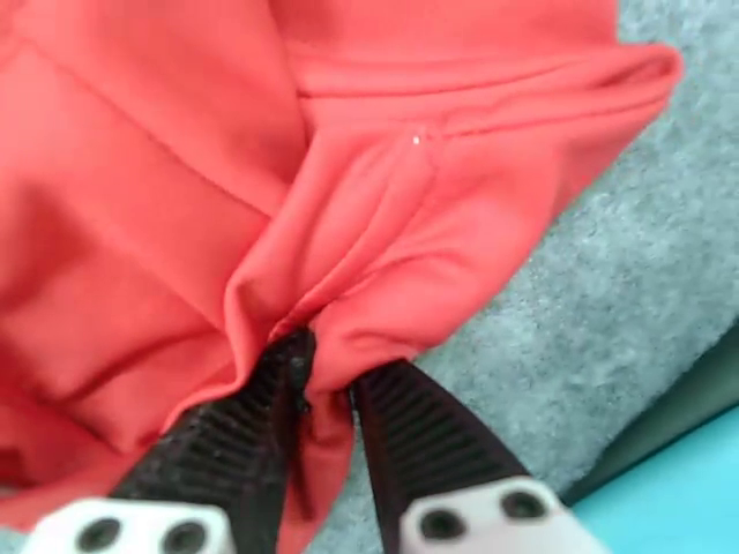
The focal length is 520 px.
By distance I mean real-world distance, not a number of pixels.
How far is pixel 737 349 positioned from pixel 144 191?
144mm

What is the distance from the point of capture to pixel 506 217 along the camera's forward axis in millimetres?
110

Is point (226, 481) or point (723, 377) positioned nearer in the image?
point (226, 481)

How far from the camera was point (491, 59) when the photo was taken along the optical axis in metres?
0.108

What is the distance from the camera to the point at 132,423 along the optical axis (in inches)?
5.07

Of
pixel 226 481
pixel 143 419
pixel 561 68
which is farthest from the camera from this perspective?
pixel 143 419

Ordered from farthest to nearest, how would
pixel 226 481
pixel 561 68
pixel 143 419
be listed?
pixel 143 419 → pixel 561 68 → pixel 226 481

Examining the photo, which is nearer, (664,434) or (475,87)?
(475,87)

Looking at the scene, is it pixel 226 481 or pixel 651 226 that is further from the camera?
pixel 651 226

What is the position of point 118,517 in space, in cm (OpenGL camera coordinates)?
(-3.4, -3.4, -7.3)

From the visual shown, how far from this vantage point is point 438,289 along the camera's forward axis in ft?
0.367

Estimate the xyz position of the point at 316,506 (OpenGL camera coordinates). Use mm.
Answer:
(-11, -59, -130)

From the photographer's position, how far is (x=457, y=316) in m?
0.114

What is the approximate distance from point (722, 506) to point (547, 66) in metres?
0.108

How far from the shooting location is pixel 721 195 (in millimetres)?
124

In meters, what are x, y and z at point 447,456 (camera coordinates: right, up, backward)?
(0.015, -0.032, -0.091)

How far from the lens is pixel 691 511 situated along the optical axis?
124mm

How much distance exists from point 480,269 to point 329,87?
0.163 feet

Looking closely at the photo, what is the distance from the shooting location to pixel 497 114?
10.8 cm

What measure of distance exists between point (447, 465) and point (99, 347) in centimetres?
8.4

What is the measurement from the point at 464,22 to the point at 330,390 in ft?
0.273

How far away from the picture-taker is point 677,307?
0.131 metres

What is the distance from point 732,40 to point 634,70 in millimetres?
28
